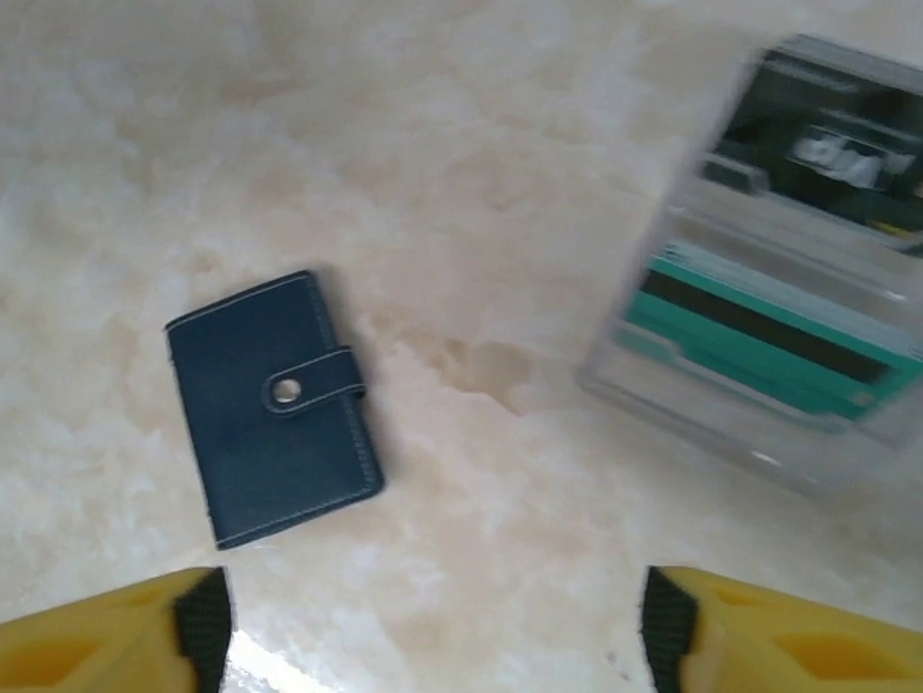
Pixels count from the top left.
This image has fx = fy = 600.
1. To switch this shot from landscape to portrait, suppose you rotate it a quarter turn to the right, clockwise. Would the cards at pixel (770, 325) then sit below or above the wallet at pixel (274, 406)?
Below
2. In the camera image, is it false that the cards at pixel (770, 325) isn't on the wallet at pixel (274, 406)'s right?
Yes
